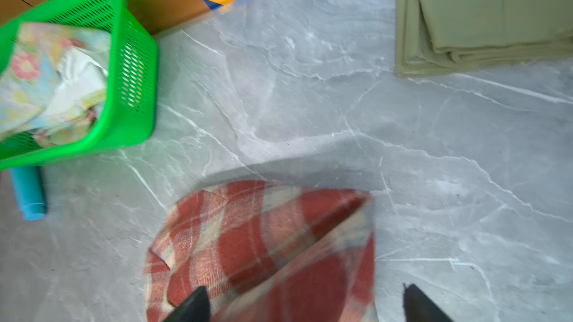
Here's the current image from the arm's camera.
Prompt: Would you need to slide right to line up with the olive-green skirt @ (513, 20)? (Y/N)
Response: Y.

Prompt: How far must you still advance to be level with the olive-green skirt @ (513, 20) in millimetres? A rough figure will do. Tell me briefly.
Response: 220 millimeters along the approach axis.

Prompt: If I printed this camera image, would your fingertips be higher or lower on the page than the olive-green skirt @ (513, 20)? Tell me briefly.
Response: The fingertips are lower in the camera image.

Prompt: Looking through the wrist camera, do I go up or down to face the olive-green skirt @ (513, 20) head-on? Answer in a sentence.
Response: That's a move up.

